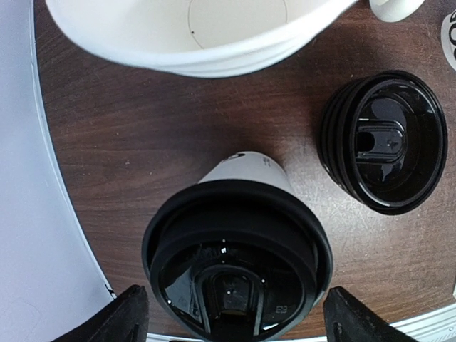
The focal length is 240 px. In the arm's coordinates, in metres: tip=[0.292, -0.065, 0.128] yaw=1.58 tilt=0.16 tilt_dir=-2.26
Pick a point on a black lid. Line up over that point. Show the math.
Black lid: pixel (238, 258)
Where the gripper would land: (237, 301)
Error right in the picture ≈ 0.001 m
Error up in the picture ≈ 0.026 m
Picture right, in the arm's axes = (cos(yaw), sin(yaw)) = (cos(1.58), sin(1.58)) = (-0.009, 1.000)
Picture up, in the arm's axes = (-sin(yaw), cos(yaw)) = (-1.000, -0.009)
Move = error right × picture right + error up × picture up = 0.001 × (-0.009, 1.000) + 0.026 × (-1.000, -0.009) = (-0.026, 0.001) m
Goal = tip + move = (0.292, -0.065) + (-0.026, 0.001) = (0.266, -0.064) m
Distance to move = √((-0.026)² + 0.001²) = 0.026 m
Lined up already (within 0.02 m)? 0.026 ≥ 0.02, so no
